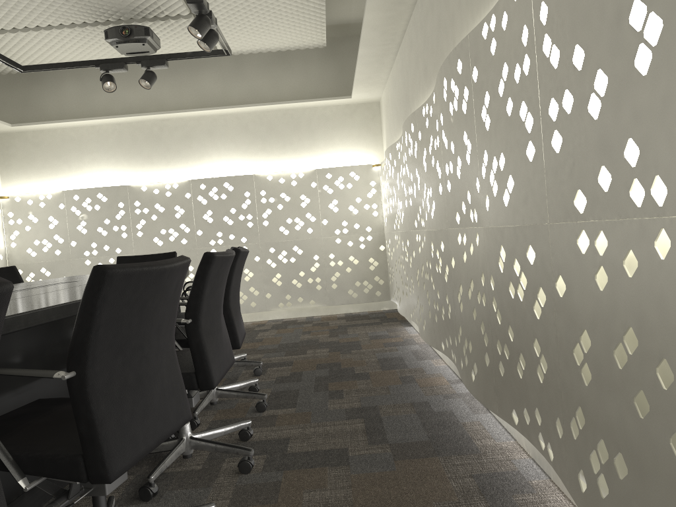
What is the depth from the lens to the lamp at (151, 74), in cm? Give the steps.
Opposite edges: (149, 59), (149, 89)
True span parallel to the image plane: about 20.3 cm
Span in pixels = 89 - 59 = 30 px
Focal length: about 590 px
Distance = focal length * true span / span in pixels = 590 * 20.3 / 30 = 399.2 cm
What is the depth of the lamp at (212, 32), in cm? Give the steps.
Opposite edges: (215, 16), (204, 51)
True span parallel to the image plane: about 20.6 cm
Span in pixels = sqrt((215 - 204)^2 + (51 - 16)^2) = 37 px
Distance = focal length * true span / span in pixels = 590 * 20.6 / 37 = 328.5 cm
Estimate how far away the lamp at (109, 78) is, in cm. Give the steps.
Opposite edges: (113, 63), (113, 92)
True span parallel to the image plane: about 20.0 cm
Span in pixels = 92 - 63 = 29 px
Distance = focal length * true span / span in pixels = 590 * 20.0 / 29 = 406.9 cm
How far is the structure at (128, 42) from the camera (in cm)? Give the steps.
Opposite edges: (105, 40), (158, 37)
True span parallel to the image plane: about 39.2 cm
Span in pixels = sqrt((158 - 105)^2 + (40 - 37)^2) = 53 px
Distance = focal length * true span / span in pixels = 590 * 39.2 / 53 = 436.4 cm
